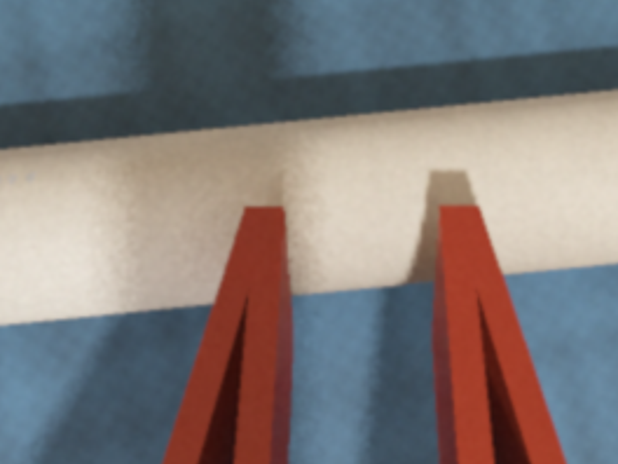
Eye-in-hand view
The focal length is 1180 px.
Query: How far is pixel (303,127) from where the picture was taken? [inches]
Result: 4.2 inches.
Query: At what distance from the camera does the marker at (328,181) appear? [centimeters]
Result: 10.3 centimeters.
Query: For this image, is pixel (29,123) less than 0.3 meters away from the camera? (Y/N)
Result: Y.
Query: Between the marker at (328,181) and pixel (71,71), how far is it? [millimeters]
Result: 33 millimeters.
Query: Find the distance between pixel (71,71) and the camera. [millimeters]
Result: 120 millimeters.
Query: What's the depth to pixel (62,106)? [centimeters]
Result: 12.0 centimeters.
